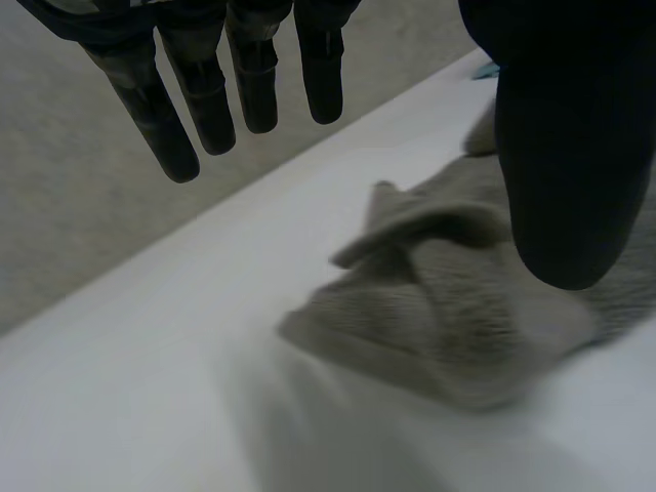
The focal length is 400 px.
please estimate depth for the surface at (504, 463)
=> Roughly 14.7 cm from the viewpoint.
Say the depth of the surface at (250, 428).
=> 21.7 cm.
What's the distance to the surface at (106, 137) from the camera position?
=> Around 61.3 cm.
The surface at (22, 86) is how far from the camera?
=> About 55.3 cm from the camera.
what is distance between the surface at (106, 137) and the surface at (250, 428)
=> I get 56.4 cm.
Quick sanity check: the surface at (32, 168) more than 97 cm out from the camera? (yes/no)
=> No
